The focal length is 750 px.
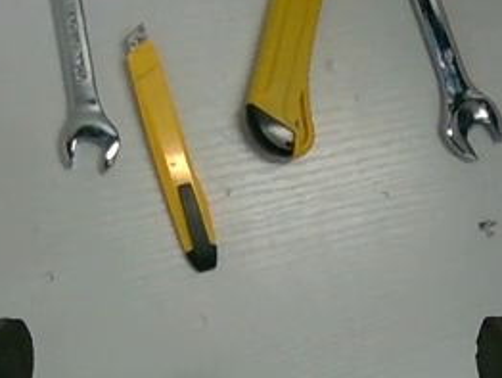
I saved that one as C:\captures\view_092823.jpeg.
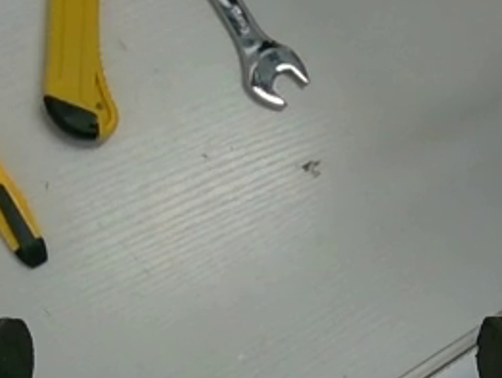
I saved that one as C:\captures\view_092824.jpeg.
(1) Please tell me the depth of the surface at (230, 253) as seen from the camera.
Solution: ~35.5 cm
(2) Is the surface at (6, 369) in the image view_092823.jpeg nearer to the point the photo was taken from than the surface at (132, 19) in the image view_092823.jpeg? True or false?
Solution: true
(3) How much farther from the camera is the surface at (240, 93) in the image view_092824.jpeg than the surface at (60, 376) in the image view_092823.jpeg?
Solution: 6.8 cm
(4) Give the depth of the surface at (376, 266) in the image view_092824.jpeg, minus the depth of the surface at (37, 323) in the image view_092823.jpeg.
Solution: 6.7 cm
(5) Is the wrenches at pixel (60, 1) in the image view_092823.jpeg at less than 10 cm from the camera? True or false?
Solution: false
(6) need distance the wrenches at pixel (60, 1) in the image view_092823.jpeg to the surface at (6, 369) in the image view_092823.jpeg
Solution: ~22.3 cm
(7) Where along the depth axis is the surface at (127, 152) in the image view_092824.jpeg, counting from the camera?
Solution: ~35.2 cm
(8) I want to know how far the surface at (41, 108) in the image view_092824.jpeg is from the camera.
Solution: ~34.6 cm
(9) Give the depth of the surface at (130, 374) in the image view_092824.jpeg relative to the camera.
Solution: ~33.1 cm
